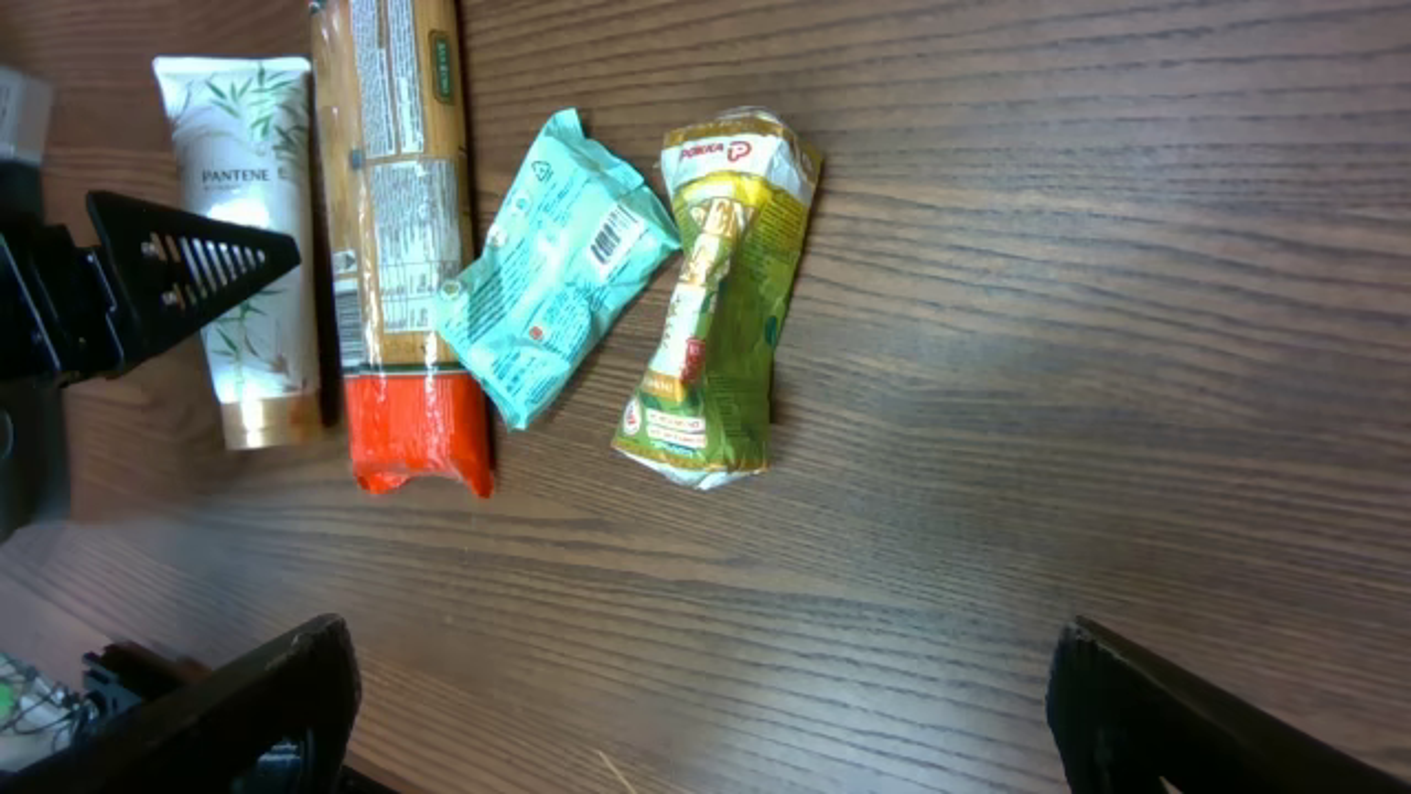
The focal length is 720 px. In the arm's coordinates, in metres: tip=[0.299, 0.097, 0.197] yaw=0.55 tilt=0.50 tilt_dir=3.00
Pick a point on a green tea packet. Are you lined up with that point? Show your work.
Green tea packet: at (737, 162)
Going straight down, the gripper lands at: (904, 428)
Offset right in the image ~ -0.055 m
Offset up in the image ~ 0.098 m
Image right, in the arm's axes = (cos(yaw), sin(yaw)) = (cos(0.55), sin(0.55)) = (0.853, 0.523)
Image up, in the arm's axes = (-sin(yaw), cos(yaw)) = (-0.523, 0.853)
Move = offset right * image right + offset up * image up = -0.055 * (0.853, 0.523) + 0.098 * (-0.523, 0.853) = (-0.098, 0.055) m
New position = tip + move = (0.299, 0.097) + (-0.098, 0.055) = (0.201, 0.152) m
Length of the move = sqrt((-0.098)**2 + 0.055**2) = 0.112 m
Lined up (within 0.02 m)? 0.112 >= 0.02, so no
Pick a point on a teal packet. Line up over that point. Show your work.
Teal packet: at (580, 241)
Going straight down, the gripper lands at: (904, 428)
Offset right in the image ~ -0.135 m
Offset up in the image ~ 0.075 m
Image right, in the arm's axes = (cos(yaw), sin(yaw)) = (cos(0.55), sin(0.55)) = (0.853, 0.523)
Image up, in the arm's axes = (-sin(yaw), cos(yaw)) = (-0.523, 0.853)
Move = offset right * image right + offset up * image up = -0.135 * (0.853, 0.523) + 0.075 * (-0.523, 0.853) = (-0.154, -0.007) m
New position = tip + move = (0.299, 0.097) + (-0.154, -0.007) = (0.145, 0.090) m
Length of the move = sqrt((-0.154)**2 + (-0.007)**2) = 0.154 m
Lined up to begin with (within 0.02 m)? 0.154 >= 0.02, so no
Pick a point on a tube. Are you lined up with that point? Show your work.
Tube: at (237, 100)
Going straight down, the gripper lands at: (904, 428)
Offset right in the image ~ -0.334 m
Offset up in the image ~ 0.152 m
Image right, in the arm's axes = (cos(yaw), sin(yaw)) = (cos(0.55), sin(0.55)) = (0.853, 0.523)
Image up, in the arm's axes = (-sin(yaw), cos(yaw)) = (-0.523, 0.853)
Move = offset right * image right + offset up * image up = -0.334 * (0.853, 0.523) + 0.152 * (-0.523, 0.853) = (-0.364, -0.045) m
New position = tip + move = (0.299, 0.097) + (-0.364, -0.045) = (-0.065, 0.052) m
Length of the move = sqrt((-0.364)**2 + (-0.045)**2) = 0.367 m
Lined up (within 0.02 m)? 0.367 >= 0.02, so no
